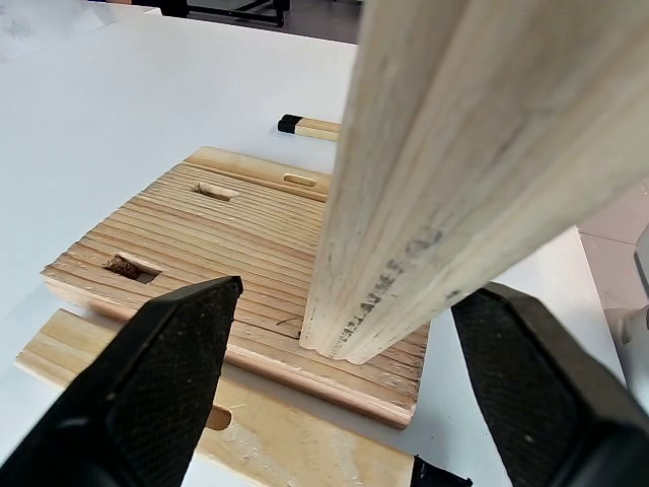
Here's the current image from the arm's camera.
How much farther than the spot at pixel x=480, y=258 is the spot at pixel x=146, y=225 from the camera (cm)?

Around 15.0 centimetres.

How much farther than the spot at pixel x=161, y=318 is the spot at pixel x=267, y=461 from the camera (cm)?

Around 7.1 centimetres.

Does the gap between the lens and the spot at pixel x=11, y=430 exceed 10 centimetres? Return a boolean.

True

